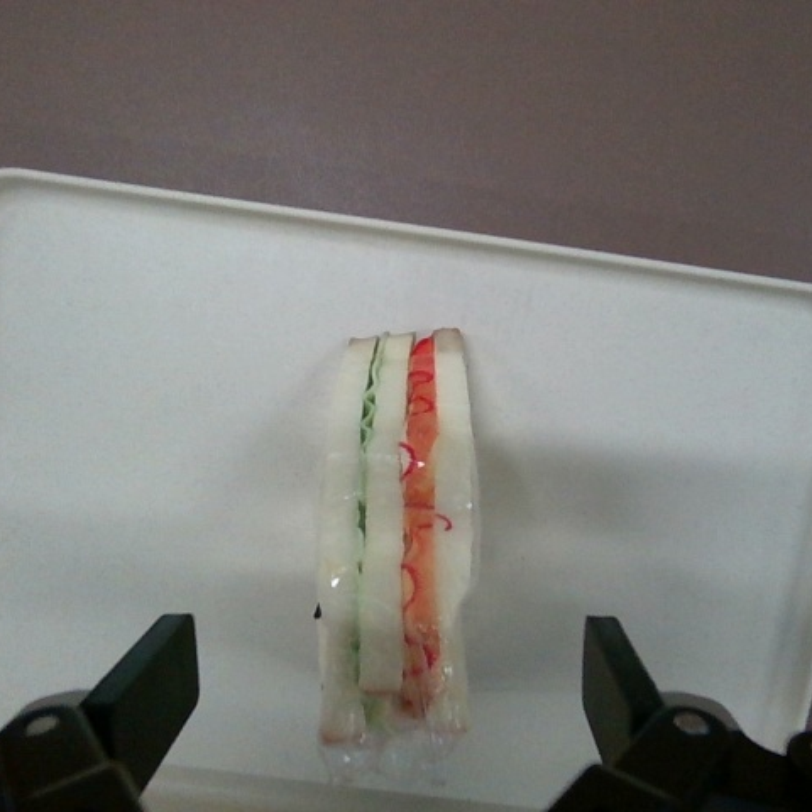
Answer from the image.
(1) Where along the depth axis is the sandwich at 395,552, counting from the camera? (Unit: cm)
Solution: The distance between the lens and the sandwich at 395,552 is 20.6 centimetres.
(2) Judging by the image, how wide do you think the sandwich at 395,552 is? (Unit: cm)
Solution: Width-wise, the sandwich at 395,552 comes in at 5.1 centimetres.
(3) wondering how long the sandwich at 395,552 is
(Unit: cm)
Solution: Taking its longest dimension, the sandwich at 395,552 measures about 14.8 centimetres.
